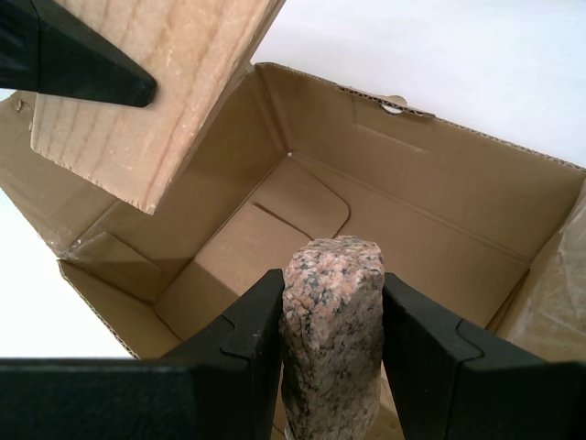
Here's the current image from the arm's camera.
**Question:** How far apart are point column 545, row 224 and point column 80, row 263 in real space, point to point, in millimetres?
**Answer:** roughly 284 mm

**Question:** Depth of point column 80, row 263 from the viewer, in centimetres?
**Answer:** Somewhere near 22.5 cm.

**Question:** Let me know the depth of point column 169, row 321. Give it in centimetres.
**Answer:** Its depth is about 27.9 cm.

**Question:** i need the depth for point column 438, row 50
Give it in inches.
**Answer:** I'd say 14.8 in.

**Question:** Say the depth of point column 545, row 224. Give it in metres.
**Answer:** Roughly 0.206 m.

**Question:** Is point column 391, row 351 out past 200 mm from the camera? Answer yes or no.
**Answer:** No.

